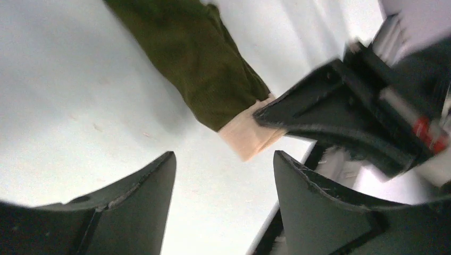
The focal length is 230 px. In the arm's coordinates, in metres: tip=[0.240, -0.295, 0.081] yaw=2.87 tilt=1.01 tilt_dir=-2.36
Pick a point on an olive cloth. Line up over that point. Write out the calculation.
Olive cloth: at (177, 29)
Where the gripper would land: (171, 145)
Gap right in the picture ≈ -0.001 m
Gap up in the picture ≈ 0.101 m
Picture right, in the arm's axes = (cos(yaw), sin(yaw)) = (cos(2.87), sin(2.87)) = (-0.963, 0.268)
Picture up, in the arm's axes = (-sin(yaw), cos(yaw)) = (-0.268, -0.963)
Move = gap right * picture right + gap up * picture up = -0.001 * (-0.963, 0.268) + 0.101 * (-0.268, -0.963) = (-0.026, -0.098) m
Goal = tip + move = (0.240, -0.295) + (-0.026, -0.098) = (0.214, -0.393) m
Length of the move = sqrt((-0.026)^2 + (-0.098)^2) = 0.101 m
Lined up before the move (within 0.02 m)? 0.101 >= 0.02, so no
